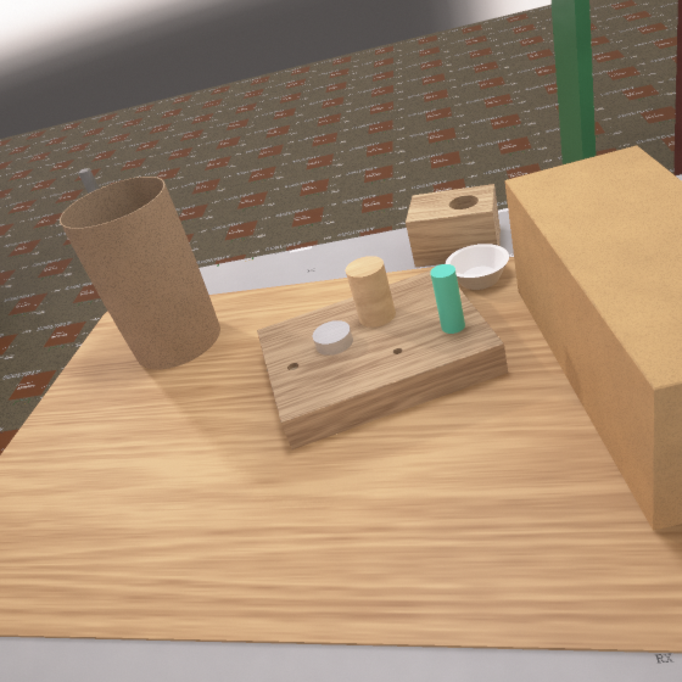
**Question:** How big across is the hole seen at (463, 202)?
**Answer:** approx. 2.6 centimetres

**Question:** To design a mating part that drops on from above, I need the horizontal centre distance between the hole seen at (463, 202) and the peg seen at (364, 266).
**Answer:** approx. 14.9 centimetres

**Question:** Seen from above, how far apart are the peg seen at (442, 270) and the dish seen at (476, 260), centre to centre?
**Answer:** approx. 10.2 centimetres

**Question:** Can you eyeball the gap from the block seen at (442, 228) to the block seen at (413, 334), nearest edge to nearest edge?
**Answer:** approx. 4.9 centimetres

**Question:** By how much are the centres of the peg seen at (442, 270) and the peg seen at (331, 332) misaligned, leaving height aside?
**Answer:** approx. 8.9 centimetres

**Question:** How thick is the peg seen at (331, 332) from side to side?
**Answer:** approx. 2.8 centimetres

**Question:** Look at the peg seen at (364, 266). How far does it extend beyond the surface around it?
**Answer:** approx. 4.5 centimetres

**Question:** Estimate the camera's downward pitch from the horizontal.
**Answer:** approx. 34 degrees

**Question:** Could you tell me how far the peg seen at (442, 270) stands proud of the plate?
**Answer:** approx. 4.7 centimetres

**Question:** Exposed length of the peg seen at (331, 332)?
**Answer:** approx. 1.1 centimetres

